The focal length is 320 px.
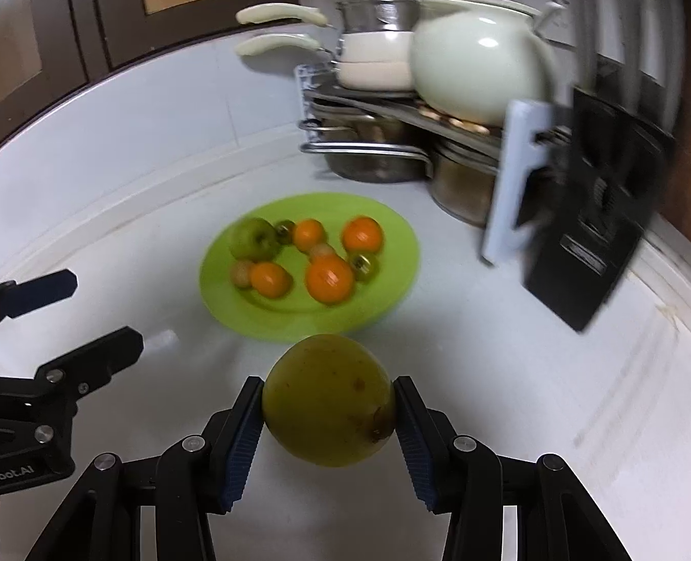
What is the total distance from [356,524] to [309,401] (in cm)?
12.6

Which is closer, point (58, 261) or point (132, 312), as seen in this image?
point (132, 312)

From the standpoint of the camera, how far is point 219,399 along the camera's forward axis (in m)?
0.218

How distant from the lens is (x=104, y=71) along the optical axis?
0.322 meters

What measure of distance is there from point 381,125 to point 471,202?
15.0 centimetres

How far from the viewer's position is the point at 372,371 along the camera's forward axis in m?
0.101

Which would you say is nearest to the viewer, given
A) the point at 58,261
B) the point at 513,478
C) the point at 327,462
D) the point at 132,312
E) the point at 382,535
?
the point at 513,478

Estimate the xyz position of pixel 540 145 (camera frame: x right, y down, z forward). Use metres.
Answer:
(0.169, -0.118, 0.216)

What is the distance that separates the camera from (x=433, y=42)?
215 millimetres

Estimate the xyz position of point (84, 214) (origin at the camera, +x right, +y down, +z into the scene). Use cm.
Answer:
(-43.9, -12.0, 39.1)

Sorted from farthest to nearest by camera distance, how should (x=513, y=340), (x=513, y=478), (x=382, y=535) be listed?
(x=513, y=340), (x=382, y=535), (x=513, y=478)

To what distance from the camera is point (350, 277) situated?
0.258m

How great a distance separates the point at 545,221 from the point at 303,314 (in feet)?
0.986

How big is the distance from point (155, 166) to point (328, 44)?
337mm

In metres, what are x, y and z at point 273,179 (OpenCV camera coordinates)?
(-0.114, -0.165, 0.483)

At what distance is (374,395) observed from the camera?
0.096 meters

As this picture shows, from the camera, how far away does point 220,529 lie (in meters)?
0.145

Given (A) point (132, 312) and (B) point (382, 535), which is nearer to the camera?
(B) point (382, 535)

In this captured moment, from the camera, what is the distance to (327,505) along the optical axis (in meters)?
0.160

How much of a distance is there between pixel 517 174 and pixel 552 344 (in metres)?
0.148

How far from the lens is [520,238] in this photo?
29.3 centimetres

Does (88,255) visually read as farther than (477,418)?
Yes

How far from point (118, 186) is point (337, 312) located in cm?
44.2
